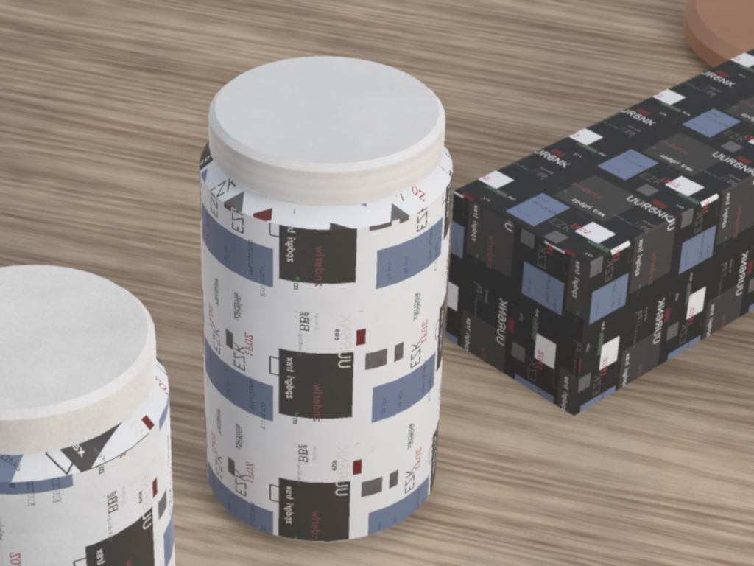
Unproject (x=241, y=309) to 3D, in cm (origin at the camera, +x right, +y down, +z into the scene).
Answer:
(-4.3, 0.8, 63.9)

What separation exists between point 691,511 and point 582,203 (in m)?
0.121

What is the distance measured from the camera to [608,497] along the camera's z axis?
71.2cm

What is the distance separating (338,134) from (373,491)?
12.6 centimetres

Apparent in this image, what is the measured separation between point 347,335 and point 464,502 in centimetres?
10.3

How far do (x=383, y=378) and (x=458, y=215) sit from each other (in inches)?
4.91

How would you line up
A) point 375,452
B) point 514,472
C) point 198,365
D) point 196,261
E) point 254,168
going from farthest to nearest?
1. point 196,261
2. point 198,365
3. point 514,472
4. point 375,452
5. point 254,168

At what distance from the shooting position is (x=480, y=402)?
756mm

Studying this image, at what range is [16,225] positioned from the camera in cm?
85.1

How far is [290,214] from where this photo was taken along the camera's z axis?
613mm

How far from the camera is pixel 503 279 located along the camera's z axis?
75.1 cm

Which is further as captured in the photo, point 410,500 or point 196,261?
point 196,261

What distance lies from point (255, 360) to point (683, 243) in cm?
19.0

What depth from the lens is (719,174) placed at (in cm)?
76.8

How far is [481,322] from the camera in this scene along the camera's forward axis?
77.0cm

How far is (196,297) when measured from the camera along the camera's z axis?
810mm

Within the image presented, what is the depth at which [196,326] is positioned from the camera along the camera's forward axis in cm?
79.3

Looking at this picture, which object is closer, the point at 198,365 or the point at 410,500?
the point at 410,500

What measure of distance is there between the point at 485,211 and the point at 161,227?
170 mm

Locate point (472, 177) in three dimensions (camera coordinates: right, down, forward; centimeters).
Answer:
(4.2, -4.6, 89.5)

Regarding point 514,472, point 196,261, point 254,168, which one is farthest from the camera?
point 196,261

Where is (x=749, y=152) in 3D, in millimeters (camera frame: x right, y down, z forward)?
(144, -50, 783)
